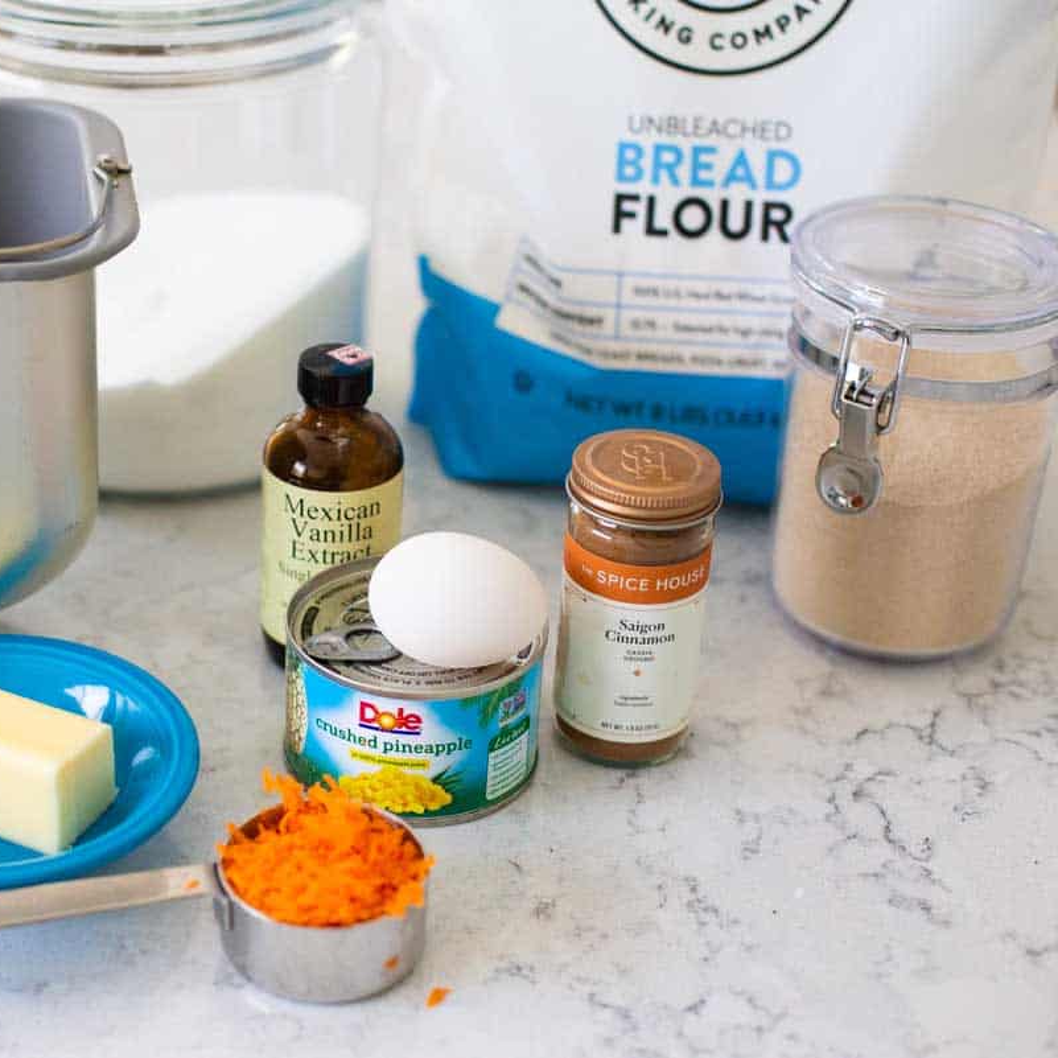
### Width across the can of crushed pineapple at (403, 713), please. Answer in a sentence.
The estimated width of the can of crushed pineapple at (403, 713) is 8.1cm.

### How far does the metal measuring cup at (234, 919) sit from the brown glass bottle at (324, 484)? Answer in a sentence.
A string stretched from the brown glass bottle at (324, 484) to the metal measuring cup at (234, 919) would measure 17.6cm.

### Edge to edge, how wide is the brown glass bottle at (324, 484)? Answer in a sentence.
The real-world width of the brown glass bottle at (324, 484) is close to 4.7cm.

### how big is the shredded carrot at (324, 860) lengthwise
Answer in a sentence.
End to end, the shredded carrot at (324, 860) spans about 6.3cm.

